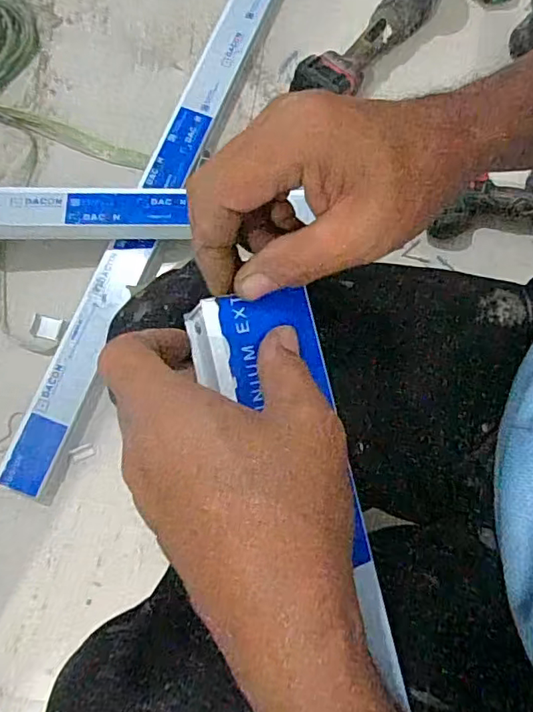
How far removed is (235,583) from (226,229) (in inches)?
5.58

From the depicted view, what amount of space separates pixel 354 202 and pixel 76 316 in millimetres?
572

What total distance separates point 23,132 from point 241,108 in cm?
33.3

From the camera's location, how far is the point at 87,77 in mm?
810

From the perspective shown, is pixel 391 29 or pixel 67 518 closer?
pixel 67 518

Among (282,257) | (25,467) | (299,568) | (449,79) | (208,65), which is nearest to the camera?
(299,568)

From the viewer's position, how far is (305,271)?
0.244 meters

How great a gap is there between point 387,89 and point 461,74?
149 millimetres

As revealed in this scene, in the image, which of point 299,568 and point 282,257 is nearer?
point 299,568

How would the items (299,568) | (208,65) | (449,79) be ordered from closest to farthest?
(299,568), (208,65), (449,79)

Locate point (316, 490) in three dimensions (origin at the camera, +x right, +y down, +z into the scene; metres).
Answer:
(0.018, 0.048, 0.200)

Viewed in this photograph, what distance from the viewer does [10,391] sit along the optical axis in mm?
731

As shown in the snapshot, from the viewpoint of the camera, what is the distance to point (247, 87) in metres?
0.806

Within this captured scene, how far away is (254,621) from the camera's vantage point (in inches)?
7.40

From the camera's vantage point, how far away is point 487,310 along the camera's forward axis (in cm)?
36.0

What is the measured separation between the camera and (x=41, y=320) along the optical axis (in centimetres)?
73.9

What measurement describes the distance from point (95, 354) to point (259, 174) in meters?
0.547

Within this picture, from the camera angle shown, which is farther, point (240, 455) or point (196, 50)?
point (196, 50)

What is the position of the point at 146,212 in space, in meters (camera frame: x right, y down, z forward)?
(-0.159, -0.192, 0.696)

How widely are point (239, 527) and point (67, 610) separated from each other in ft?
1.981

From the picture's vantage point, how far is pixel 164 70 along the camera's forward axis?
809 millimetres

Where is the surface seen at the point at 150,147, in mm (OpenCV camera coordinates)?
(-178, -320, 791)

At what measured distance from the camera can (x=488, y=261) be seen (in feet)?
2.618
